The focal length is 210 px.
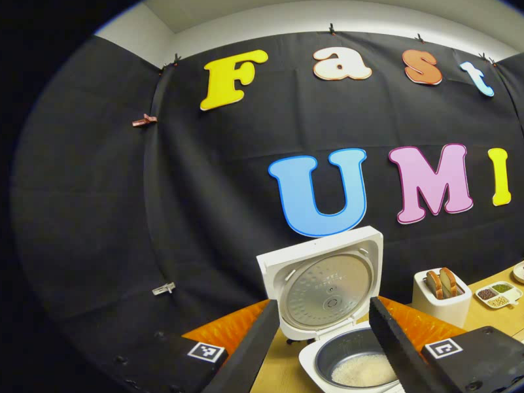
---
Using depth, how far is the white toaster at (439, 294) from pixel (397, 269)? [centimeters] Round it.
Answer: 28 centimeters
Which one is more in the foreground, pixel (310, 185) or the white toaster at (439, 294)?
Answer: The white toaster at (439, 294)
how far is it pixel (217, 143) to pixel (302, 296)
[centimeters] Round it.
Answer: 61 centimeters
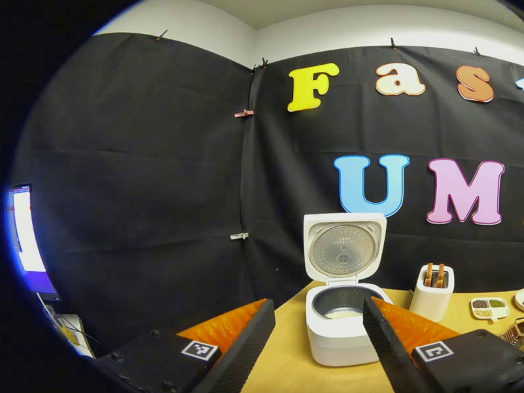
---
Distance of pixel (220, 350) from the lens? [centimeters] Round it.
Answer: 7 centimeters
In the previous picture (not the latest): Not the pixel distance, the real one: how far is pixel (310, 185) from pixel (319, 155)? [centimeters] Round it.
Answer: 12 centimeters
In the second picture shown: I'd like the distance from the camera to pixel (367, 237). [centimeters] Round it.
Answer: 51 centimeters
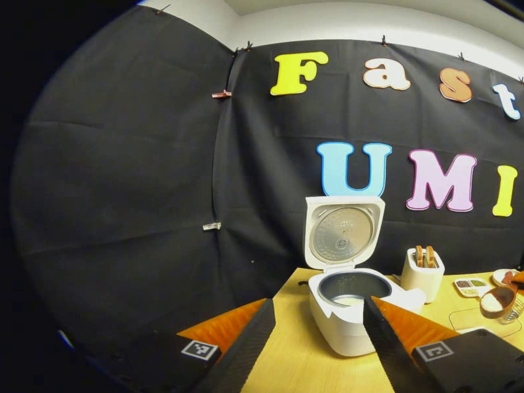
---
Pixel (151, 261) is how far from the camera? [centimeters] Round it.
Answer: 67 centimeters
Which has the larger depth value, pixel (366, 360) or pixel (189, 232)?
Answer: Pixel (189, 232)
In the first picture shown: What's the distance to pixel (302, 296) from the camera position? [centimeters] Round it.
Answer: 30 centimeters
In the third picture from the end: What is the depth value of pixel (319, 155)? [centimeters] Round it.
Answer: 64 centimeters
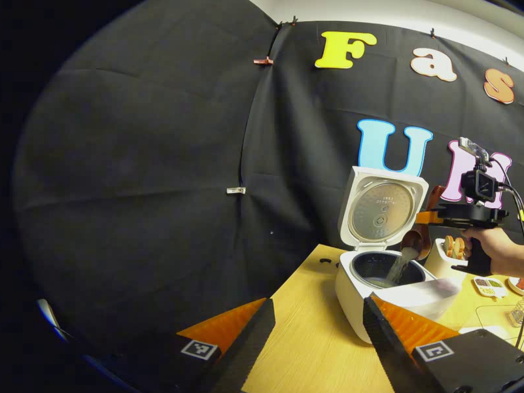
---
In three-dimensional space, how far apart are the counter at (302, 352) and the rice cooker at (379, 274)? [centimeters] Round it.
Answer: 35 centimeters
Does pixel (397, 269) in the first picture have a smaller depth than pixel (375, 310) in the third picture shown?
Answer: Nope
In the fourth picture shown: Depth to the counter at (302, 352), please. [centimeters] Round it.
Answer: 31 centimeters
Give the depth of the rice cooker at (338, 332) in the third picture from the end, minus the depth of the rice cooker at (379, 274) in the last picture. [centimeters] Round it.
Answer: -20 centimeters
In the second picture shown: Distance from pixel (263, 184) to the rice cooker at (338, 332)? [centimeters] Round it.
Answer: 85 centimeters
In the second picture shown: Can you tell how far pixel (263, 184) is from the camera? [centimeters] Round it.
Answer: 106 centimeters
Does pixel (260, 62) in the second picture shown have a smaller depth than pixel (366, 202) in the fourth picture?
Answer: Nope
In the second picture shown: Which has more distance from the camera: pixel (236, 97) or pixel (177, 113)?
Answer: Pixel (236, 97)
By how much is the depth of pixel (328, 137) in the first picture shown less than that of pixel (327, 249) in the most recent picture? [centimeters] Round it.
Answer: 20 centimeters
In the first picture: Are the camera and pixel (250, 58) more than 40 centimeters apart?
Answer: Yep
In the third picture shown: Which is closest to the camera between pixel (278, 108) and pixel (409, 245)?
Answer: Pixel (409, 245)
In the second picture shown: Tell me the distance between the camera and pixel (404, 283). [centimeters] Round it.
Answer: 68 centimeters
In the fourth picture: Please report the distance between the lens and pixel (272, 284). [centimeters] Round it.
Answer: 104 centimeters
